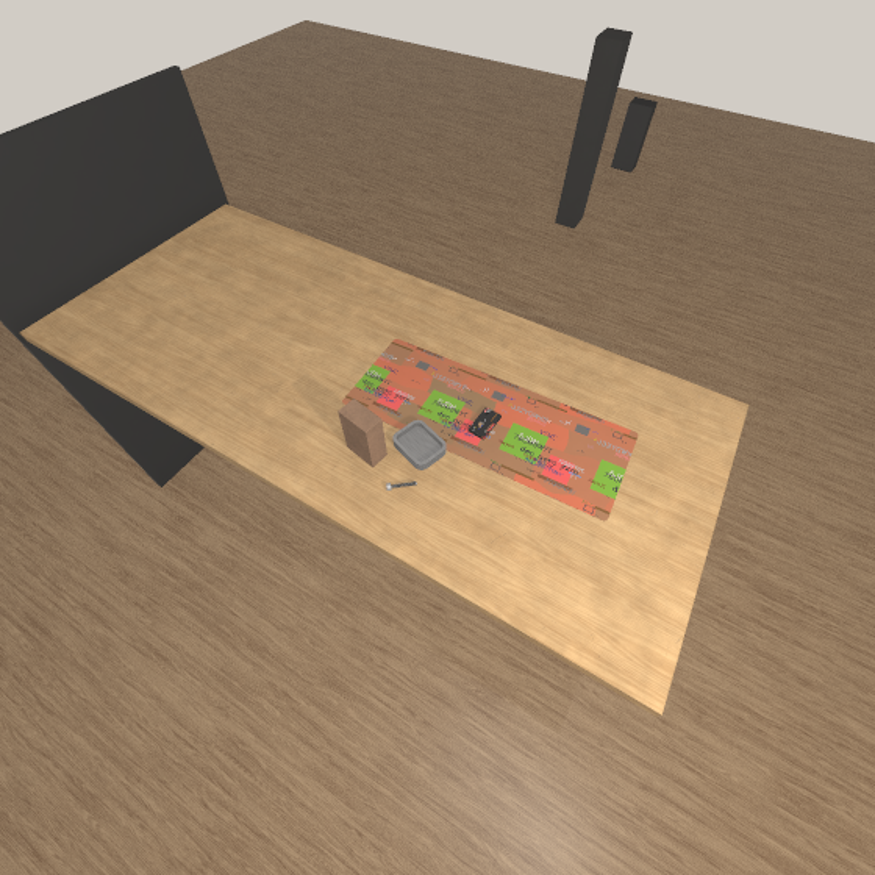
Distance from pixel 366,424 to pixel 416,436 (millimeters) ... 160
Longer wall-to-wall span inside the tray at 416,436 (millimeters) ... 88
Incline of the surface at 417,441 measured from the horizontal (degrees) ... 0
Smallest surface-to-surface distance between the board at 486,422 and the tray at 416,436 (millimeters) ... 67
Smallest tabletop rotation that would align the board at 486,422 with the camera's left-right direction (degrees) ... 55
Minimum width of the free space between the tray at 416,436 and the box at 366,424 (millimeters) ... 24
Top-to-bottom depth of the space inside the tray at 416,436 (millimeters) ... 15
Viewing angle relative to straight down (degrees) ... 35
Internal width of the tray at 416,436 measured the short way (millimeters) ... 67
